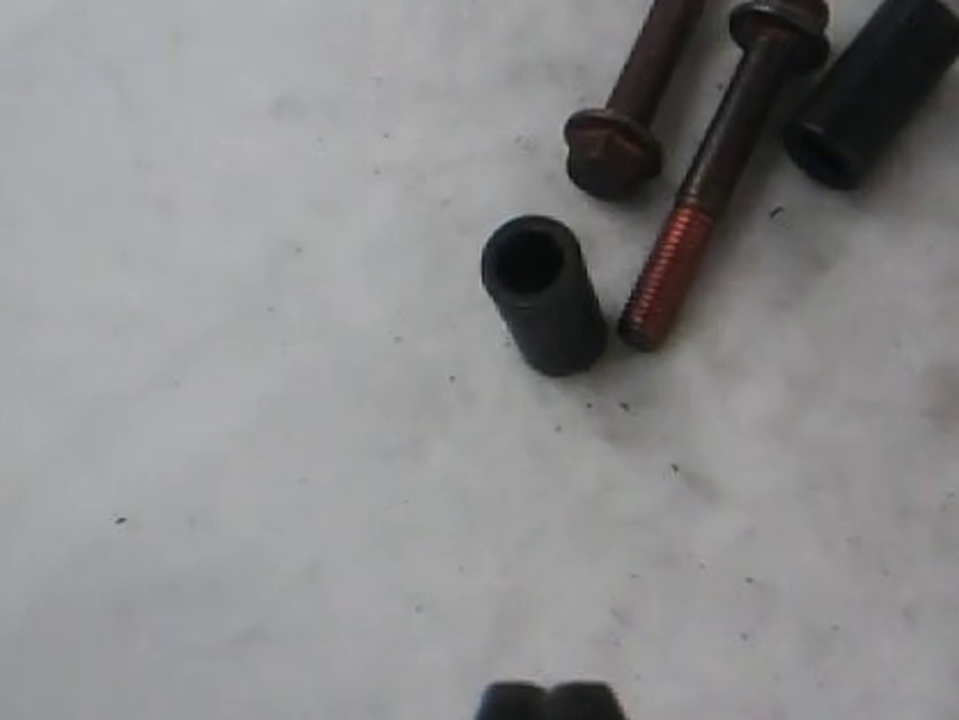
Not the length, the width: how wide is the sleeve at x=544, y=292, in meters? 0.017 m
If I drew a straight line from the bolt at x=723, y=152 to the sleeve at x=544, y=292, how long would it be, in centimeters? 5.3 cm
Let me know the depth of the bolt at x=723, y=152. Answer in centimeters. 21.6 cm
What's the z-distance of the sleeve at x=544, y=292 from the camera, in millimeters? 189 mm
